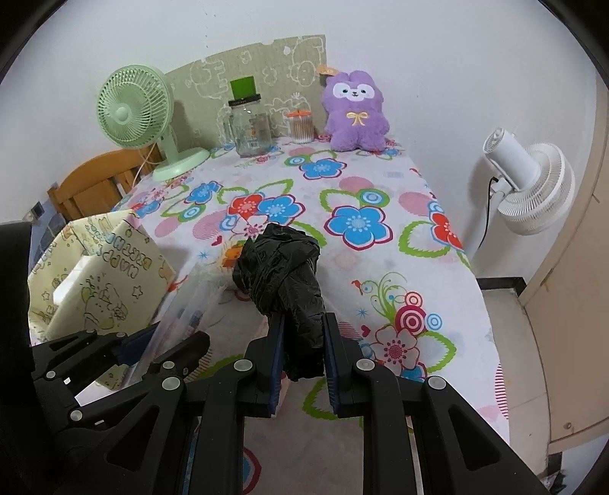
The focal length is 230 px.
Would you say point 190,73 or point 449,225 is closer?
point 449,225

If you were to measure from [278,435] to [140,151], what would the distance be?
2.709 feet

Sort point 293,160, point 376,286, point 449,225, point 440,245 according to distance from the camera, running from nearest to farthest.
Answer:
point 376,286, point 440,245, point 449,225, point 293,160

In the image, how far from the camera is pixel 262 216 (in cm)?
30.7

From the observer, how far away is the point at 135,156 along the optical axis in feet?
1.93

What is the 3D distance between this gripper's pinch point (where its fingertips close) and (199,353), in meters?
0.07

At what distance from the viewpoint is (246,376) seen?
73mm

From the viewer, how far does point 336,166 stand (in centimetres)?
39.5

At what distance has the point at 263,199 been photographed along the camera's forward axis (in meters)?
0.34

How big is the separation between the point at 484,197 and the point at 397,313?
2.388 feet

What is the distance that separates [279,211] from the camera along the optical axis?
1.019 ft

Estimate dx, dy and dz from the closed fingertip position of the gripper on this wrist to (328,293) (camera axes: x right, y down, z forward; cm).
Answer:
(2.2, -0.7, 8.1)

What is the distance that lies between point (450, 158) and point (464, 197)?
0.510ft

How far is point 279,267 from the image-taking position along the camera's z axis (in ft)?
0.40

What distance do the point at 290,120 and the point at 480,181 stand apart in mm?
619

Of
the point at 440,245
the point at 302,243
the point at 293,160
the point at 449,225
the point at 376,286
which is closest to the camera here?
the point at 302,243

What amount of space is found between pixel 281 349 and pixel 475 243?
0.75m

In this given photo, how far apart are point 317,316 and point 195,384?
0.07m

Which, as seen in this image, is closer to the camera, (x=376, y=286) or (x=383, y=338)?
(x=383, y=338)

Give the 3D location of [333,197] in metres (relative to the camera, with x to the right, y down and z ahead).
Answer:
(0.044, -0.090, 0.322)

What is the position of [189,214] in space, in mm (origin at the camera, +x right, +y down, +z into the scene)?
(-182, -74, 344)

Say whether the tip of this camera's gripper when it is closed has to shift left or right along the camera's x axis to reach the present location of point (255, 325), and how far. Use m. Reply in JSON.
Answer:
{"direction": "left", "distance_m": 0.042}

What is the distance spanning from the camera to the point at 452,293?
0.19 meters

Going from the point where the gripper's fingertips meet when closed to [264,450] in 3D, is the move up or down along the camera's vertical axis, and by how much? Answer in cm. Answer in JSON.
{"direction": "down", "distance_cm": 9.5}

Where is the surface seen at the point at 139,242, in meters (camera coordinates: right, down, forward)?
(-0.158, -0.018, 0.187)

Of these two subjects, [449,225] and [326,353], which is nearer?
[326,353]

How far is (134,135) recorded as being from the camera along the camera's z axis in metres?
0.37
